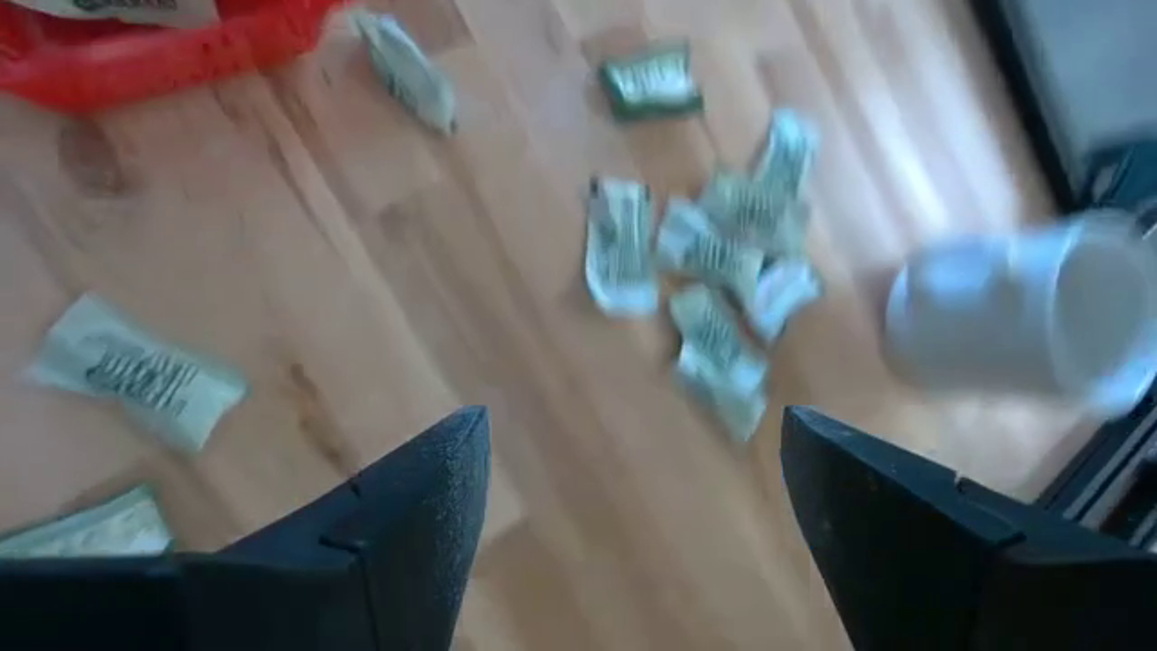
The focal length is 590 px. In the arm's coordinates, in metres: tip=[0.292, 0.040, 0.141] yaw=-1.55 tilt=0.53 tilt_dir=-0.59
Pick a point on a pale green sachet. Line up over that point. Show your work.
Pale green sachet: at (102, 360)
Spot straight below the gripper: (496, 393)
Offset right in the picture ≈ -0.141 m
Offset up in the picture ≈ 0.013 m
Picture right, in the arm's axes = (cos(yaw), sin(yaw)) = (cos(-1.55), sin(-1.55)) = (0.021, -1.000)
Picture up, in the arm's axes = (-sin(yaw), cos(yaw)) = (1.000, 0.021)
Move = offset right × picture right + offset up × picture up = -0.141 × (0.021, -1.000) + 0.013 × (1.000, 0.021) = (0.010, 0.141) m
Goal = tip + move = (0.292, 0.040) + (0.010, 0.141) = (0.302, 0.181) m
Distance to move = √(0.010² + 0.141²) = 0.141 m
Already lined up (within 0.02 m)? 0.141 ≥ 0.02, so no
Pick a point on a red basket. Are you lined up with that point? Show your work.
Red basket: at (85, 66)
Spot straight below the gripper: (496, 393)
Offset right in the picture ≈ -0.134 m
Offset up in the picture ≈ 0.101 m
Picture right, in the arm's axes = (cos(yaw), sin(yaw)) = (cos(-1.55), sin(-1.55)) = (0.021, -1.000)
Picture up, in the arm's axes = (-sin(yaw), cos(yaw)) = (1.000, 0.021)
Move = offset right × picture right + offset up × picture up = -0.134 × (0.021, -1.000) + 0.101 × (1.000, 0.021) = (0.098, 0.136) m
Goal = tip + move = (0.292, 0.040) + (0.098, 0.136) = (0.390, 0.176) m
Distance to move = √(0.098² + 0.136²) = 0.168 m
Lined up (within 0.02 m)? 0.168 ≥ 0.02, so no
